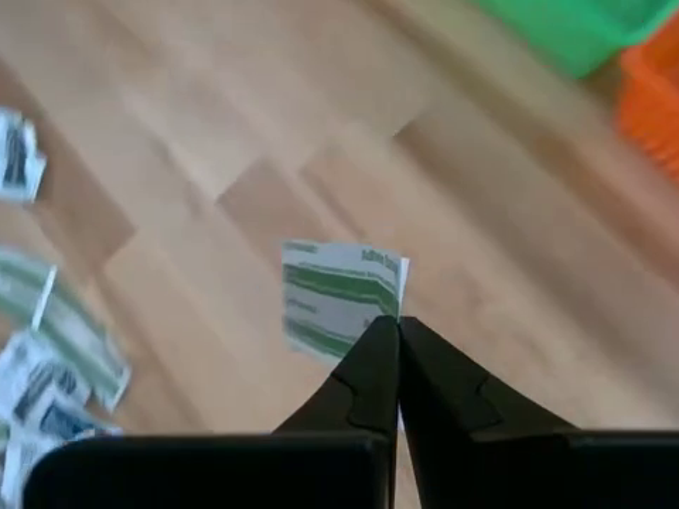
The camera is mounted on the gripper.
From the camera, how far is the spot at (637, 398) in centimetres? Leave out the unit.
Answer:
19.9
What's the depth to the spot at (184, 101) in centimetres? Leave out the unit.
Answer:
26.7
Judge whether the spot at (439, 123) lies more than 32 centimeters away from the camera.
Answer:
no
The spot at (512, 314) vs the spot at (106, 136), which is nearer the lens?
Answer:
spot at (512, 314)
Which one is deeper in the image, the spot at (350, 372) or the spot at (511, 250)?
Answer:
spot at (511, 250)
